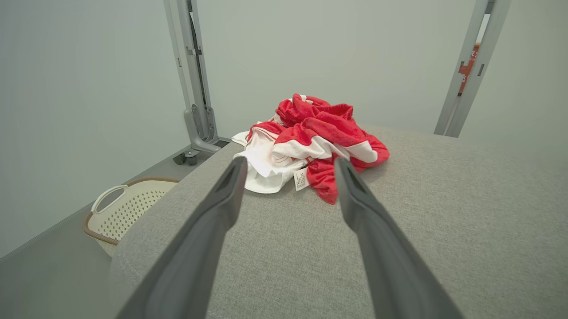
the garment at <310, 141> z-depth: 0.322 meters
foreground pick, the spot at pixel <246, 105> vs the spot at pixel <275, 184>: the spot at pixel <275, 184>
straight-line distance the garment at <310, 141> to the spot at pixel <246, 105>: 0.759 meters
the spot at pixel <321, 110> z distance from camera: 0.392 meters
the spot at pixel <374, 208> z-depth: 0.077 meters
